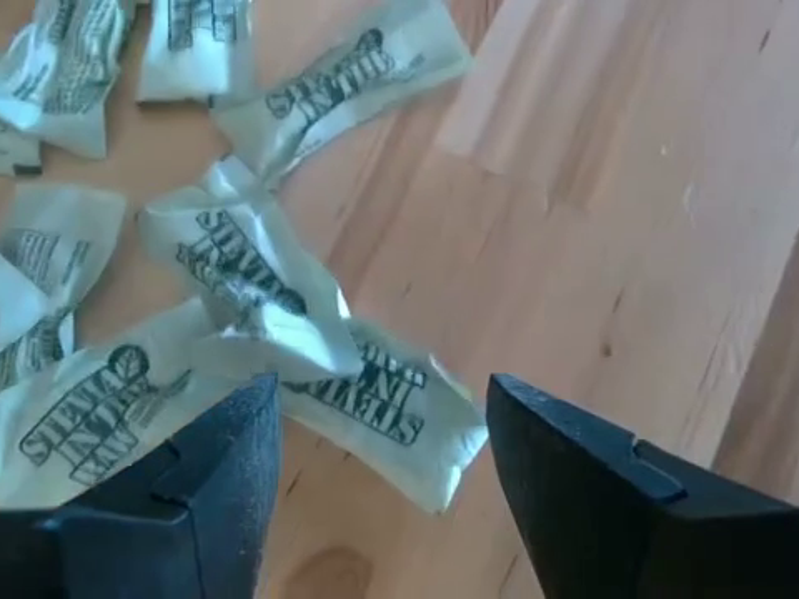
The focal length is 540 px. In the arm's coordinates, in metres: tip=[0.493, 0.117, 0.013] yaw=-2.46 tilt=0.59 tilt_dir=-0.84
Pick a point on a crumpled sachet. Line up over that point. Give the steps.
Crumpled sachet: pixel (297, 340)
Where the gripper would land: (389, 395)
Offset right in the picture ≈ -0.020 m
Offset up in the picture ≈ 0.011 m
Picture right, in the arm's axes = (cos(yaw), sin(yaw)) = (cos(-2.46), sin(-2.46)) = (-0.777, -0.630)
Picture up, in the arm's axes = (-sin(yaw), cos(yaw)) = (0.630, -0.777)
Move = offset right · picture right + offset up · picture up = -0.020 · (-0.777, -0.630) + 0.011 · (0.630, -0.777) = (0.022, 0.004) m
Goal = tip + move = (0.493, 0.117) + (0.022, 0.004) = (0.515, 0.121) m
Length of the move = √(0.022² + 0.004²) = 0.022 m
Already lined up (within 0.02 m)? 0.022 ≥ 0.02, so no
